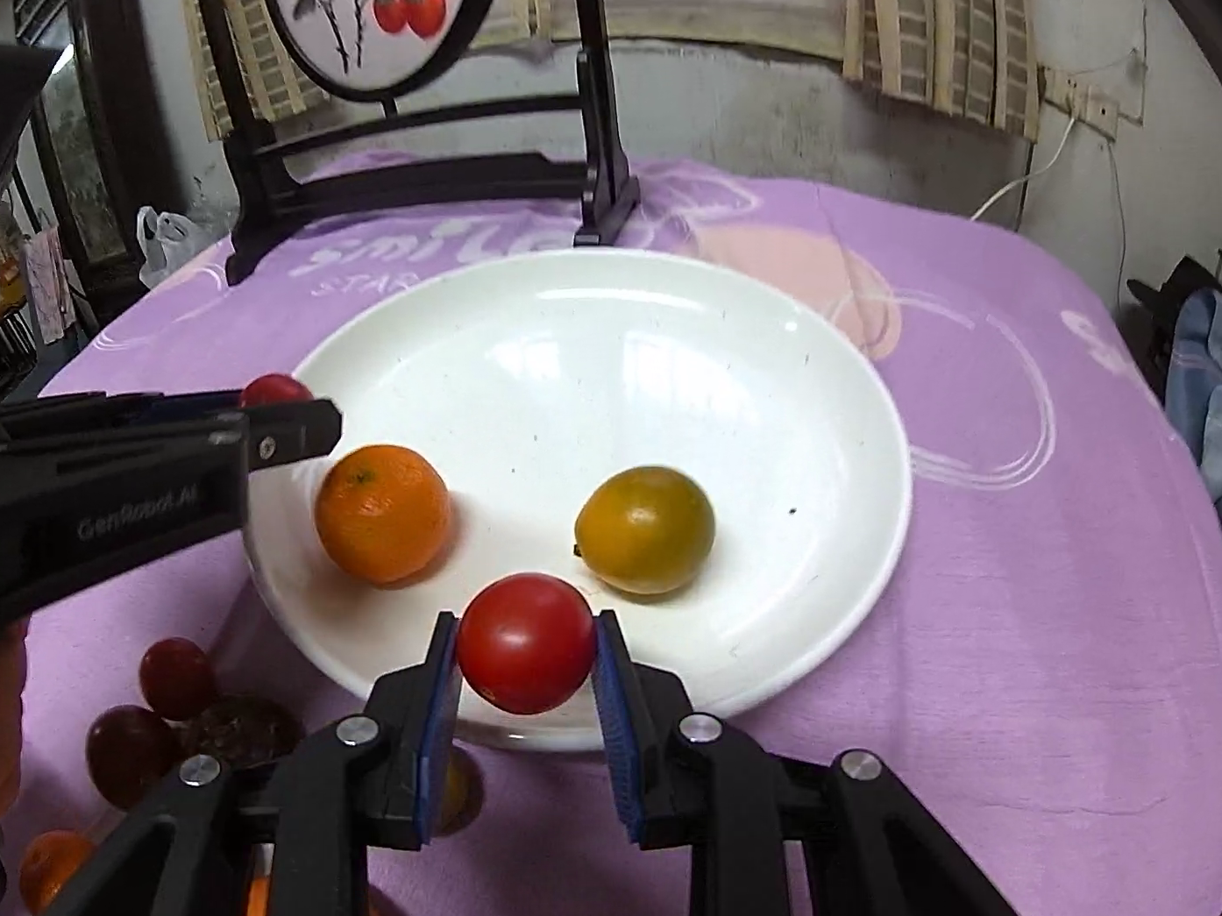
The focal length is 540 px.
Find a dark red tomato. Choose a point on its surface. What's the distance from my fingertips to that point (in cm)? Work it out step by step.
Where the fingertips would meet: pixel (535, 640), depth ≈ 12.9 cm
Dark red tomato: pixel (525, 649), depth ≈ 10.0 cm
Ahead = object depth − fingertip depth = 10.0 − 12.9 = -2.9 cm
Right of the fingertips ≈ -0.2 cm
Down from the fingertips ≈ -0.7 cm
Straight-line distance = √(ahead² + right² + down²) = √((-2.9)² + (-0.2)² + (-0.7)²) = 3.0 cm
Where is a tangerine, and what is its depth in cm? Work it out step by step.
Location: (384, 502)
Opposite edges: (334, 465), (430, 561)
Span in pixels = √((430 − 334)² + (561 − 465)²) = 136 px
Physical span ≈ 4.4 cm
Depth = focal length × physical span ÷ span in pixels = 540 × 4.4 ÷ 136 = 17.5 cm
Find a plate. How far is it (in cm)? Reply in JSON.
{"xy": [539, 376], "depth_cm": 25.1}
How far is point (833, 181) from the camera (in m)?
0.733
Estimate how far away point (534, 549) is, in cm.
18.6
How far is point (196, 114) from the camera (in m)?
0.977
